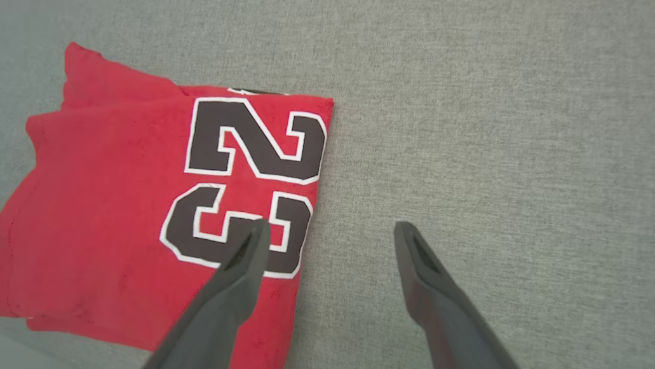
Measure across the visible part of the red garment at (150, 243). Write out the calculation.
Actual size ≈ 16.3 cm
Edge pixels: (129, 344), (185, 86)
Size in pixels = √((185 - 129)² + (344 - 86)²) = 264 px
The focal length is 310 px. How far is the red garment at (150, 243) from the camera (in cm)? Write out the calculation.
Distance = focal length · actual size / size in pixels = 310 · 16.3 / 264 = 19.1 cm
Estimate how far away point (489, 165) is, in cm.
16.0
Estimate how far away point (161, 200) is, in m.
0.18
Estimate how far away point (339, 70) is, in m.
0.19
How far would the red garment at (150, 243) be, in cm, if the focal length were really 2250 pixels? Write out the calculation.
Distance = focal length · actual size / size in pixels = 2250 · 16.3 / 264 = 138.9 cm
